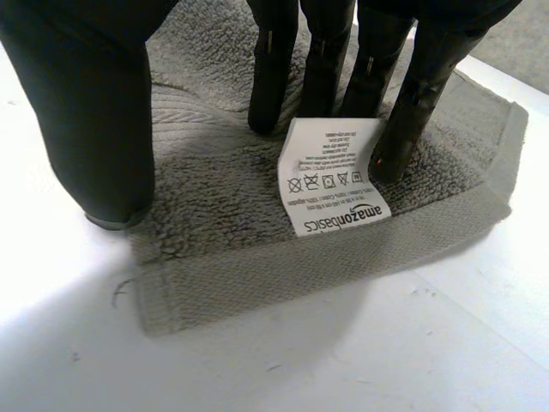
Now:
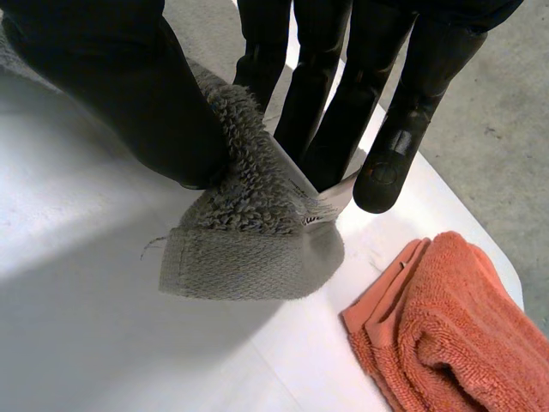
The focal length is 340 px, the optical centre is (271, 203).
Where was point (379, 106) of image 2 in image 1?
[491, 66]
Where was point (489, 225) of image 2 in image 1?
out of view
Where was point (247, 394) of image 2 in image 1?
out of view
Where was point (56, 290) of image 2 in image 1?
[314, 391]
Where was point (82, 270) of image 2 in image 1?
[332, 347]
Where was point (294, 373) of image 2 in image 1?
out of view
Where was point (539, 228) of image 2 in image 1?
out of view
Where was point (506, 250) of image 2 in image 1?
out of view
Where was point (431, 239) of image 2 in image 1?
out of view
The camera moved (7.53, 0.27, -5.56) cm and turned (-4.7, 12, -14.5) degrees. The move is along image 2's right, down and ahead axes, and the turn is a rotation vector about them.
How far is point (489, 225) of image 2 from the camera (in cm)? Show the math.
Same point in image 1: out of view, so can't triangulate
Depth ~ 60.4 cm
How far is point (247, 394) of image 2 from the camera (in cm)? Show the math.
Same point in image 1: out of view, so can't triangulate
Depth ~ 17.4 cm
